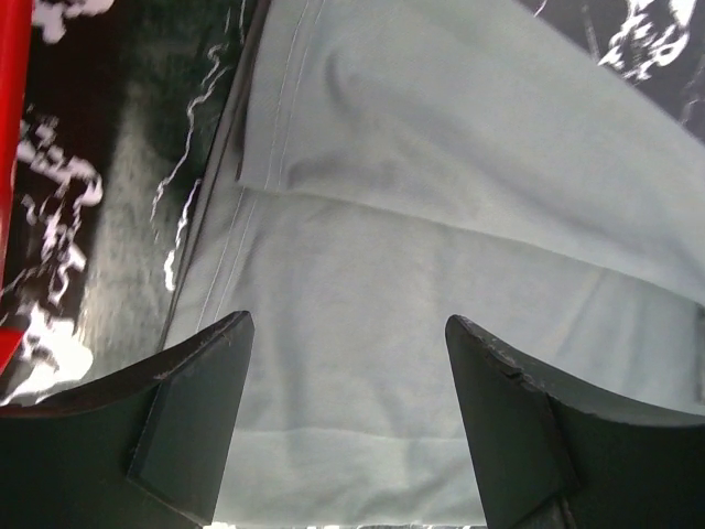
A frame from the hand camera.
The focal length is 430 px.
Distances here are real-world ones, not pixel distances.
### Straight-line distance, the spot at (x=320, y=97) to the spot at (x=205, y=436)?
My estimate is 141 mm.

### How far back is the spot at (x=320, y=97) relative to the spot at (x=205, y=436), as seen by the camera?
Around 81 mm deeper.

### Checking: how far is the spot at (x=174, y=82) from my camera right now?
Approximately 163 mm.

